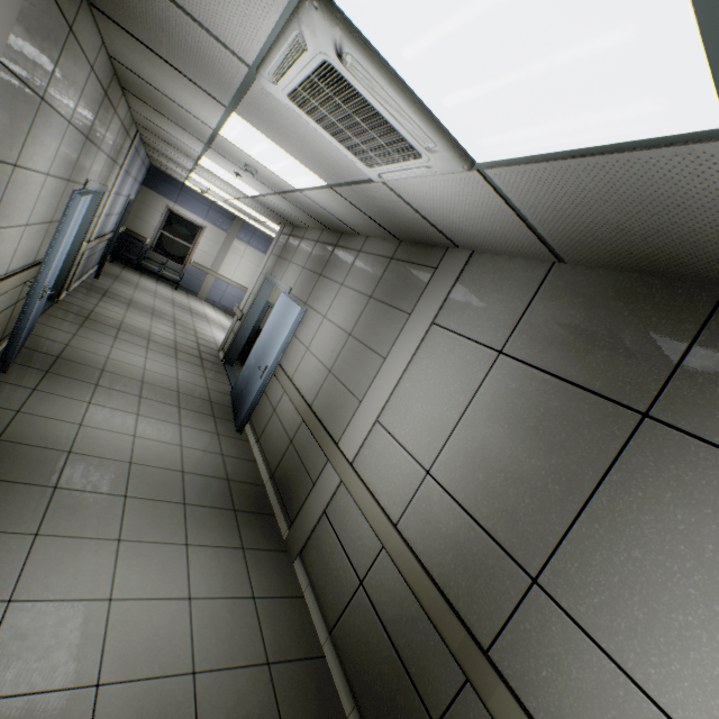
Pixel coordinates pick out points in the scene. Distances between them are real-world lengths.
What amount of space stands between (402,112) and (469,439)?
1.93m

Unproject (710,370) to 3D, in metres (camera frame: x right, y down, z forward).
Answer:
(1.58, 0.05, 1.62)

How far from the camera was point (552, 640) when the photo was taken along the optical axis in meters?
1.71

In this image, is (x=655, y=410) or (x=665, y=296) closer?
(x=655, y=410)

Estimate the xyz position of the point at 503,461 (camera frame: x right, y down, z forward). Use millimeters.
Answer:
(885, 624, 2205)

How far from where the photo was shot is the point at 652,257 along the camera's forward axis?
1754 millimetres

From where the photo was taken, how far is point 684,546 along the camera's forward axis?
1.48 m

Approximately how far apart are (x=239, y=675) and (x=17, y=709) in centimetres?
110

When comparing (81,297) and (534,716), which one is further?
(81,297)

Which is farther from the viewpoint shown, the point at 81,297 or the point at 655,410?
the point at 81,297

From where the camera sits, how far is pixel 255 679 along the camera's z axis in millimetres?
2312

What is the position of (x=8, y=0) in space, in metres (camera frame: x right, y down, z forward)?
(-1.57, -1.61, 1.61)

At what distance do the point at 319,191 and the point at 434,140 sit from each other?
237cm

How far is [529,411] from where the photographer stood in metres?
2.19

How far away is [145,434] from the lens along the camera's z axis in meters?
4.09

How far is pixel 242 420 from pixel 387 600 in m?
3.36

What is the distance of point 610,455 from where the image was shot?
179cm

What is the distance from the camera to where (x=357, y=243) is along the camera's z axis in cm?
484

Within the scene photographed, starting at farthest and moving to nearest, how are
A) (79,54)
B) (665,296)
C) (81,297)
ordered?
(81,297) > (79,54) > (665,296)

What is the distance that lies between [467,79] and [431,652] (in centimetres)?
287

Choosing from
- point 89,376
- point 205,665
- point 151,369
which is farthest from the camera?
point 151,369

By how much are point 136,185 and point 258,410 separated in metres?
8.88

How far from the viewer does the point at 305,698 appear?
7.74 ft
